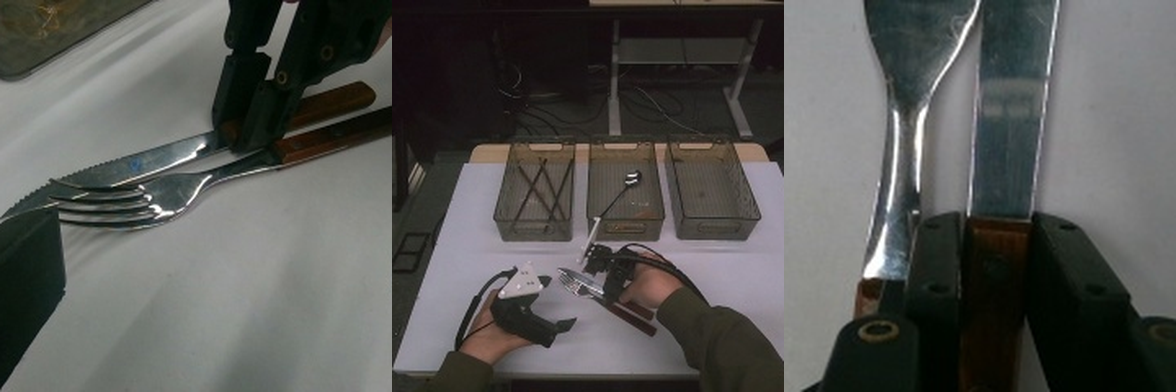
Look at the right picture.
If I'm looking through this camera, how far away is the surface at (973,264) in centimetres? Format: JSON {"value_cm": 9.0}
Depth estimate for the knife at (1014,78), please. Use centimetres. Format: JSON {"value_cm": 9.3}
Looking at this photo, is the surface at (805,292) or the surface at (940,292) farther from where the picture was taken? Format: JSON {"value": "surface at (805,292)"}
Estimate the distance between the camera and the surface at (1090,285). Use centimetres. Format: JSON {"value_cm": 7.3}
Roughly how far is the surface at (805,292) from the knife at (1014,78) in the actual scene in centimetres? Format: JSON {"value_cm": 6.3}
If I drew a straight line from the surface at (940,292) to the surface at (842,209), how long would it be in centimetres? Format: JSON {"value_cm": 4.5}
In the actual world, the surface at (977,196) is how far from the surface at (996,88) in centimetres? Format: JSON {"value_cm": 2.0}
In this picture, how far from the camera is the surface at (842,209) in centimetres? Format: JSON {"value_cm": 10.5}
